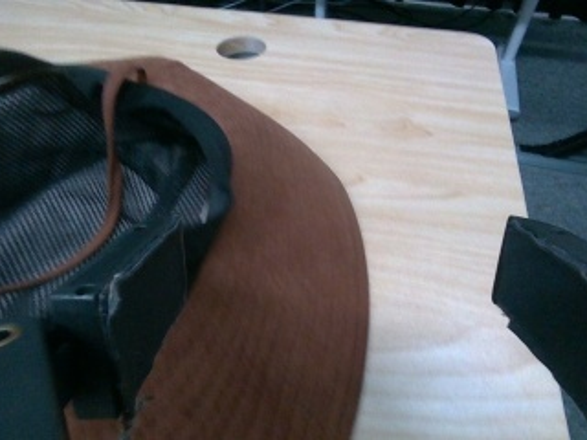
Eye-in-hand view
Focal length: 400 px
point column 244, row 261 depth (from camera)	19.1 centimetres.
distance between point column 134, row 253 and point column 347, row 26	42.2 centimetres.
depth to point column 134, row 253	7.7 centimetres.
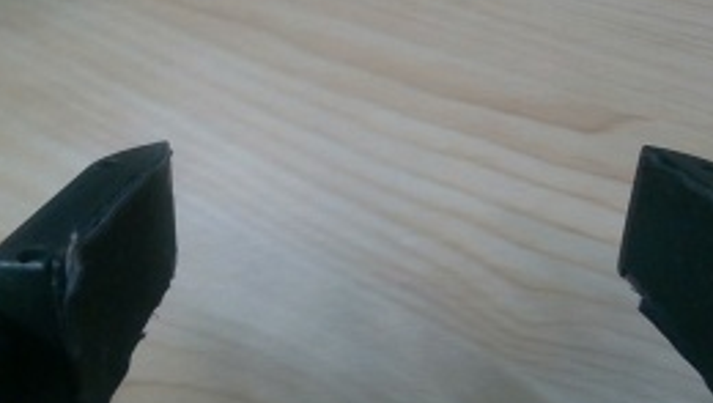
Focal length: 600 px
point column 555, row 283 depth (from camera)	14.0 centimetres.
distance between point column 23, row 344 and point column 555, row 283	11.1 centimetres.
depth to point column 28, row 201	15.6 centimetres.
